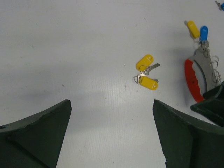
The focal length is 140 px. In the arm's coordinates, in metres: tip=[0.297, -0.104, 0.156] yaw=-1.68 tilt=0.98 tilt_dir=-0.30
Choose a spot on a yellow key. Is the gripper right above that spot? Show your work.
Yellow key: pixel (192, 28)
Spot straight below the gripper: (94, 98)
Offset right in the picture ≈ 0.245 m
Offset up in the picture ≈ 0.177 m
Picture right, in the arm's axes = (cos(yaw), sin(yaw)) = (cos(-1.68), sin(-1.68)) = (-0.109, -0.994)
Picture up, in the arm's axes = (-sin(yaw), cos(yaw)) = (0.994, -0.109)
Move = offset right · picture right + offset up · picture up = 0.245 · (-0.109, -0.994) + 0.177 · (0.994, -0.109) = (0.149, -0.263) m
Target = tip + move = (0.297, -0.104) + (0.149, -0.263) = (0.446, -0.367) m
Distance to move = √(0.149² + (-0.263)²) = 0.302 m
Lined up (within 0.02 m)? 0.302 ≥ 0.02, so no
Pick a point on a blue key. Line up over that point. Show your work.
Blue key: pixel (203, 32)
Spot straight below the gripper: (94, 98)
Offset right in the picture ≈ 0.282 m
Offset up in the picture ≈ 0.170 m
Picture right, in the arm's axes = (cos(yaw), sin(yaw)) = (cos(-1.68), sin(-1.68)) = (-0.109, -0.994)
Picture up, in the arm's axes = (-sin(yaw), cos(yaw)) = (0.994, -0.109)
Move = offset right · picture right + offset up · picture up = 0.282 · (-0.109, -0.994) + 0.170 · (0.994, -0.109) = (0.138, -0.299) m
Target = tip + move = (0.297, -0.104) + (0.138, -0.299) = (0.435, -0.403) m
Distance to move = √(0.138² + (-0.299)²) = 0.329 m
Lined up to begin with (within 0.02 m)? 0.329 ≥ 0.02, so no
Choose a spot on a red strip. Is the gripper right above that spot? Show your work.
Red strip: pixel (192, 81)
Spot straight below the gripper: (94, 98)
Offset right in the picture ≈ 0.245 m
Offset up in the picture ≈ 0.043 m
Picture right, in the arm's axes = (cos(yaw), sin(yaw)) = (cos(-1.68), sin(-1.68)) = (-0.109, -0.994)
Picture up, in the arm's axes = (-sin(yaw), cos(yaw)) = (0.994, -0.109)
Move = offset right · picture right + offset up · picture up = 0.245 · (-0.109, -0.994) + 0.043 · (0.994, -0.109) = (0.016, -0.248) m
Target = tip + move = (0.297, -0.104) + (0.016, -0.248) = (0.313, -0.352) m
Distance to move = √(0.016² + (-0.248)²) = 0.249 m
Lined up (within 0.02 m)? 0.249 ≥ 0.02, so no
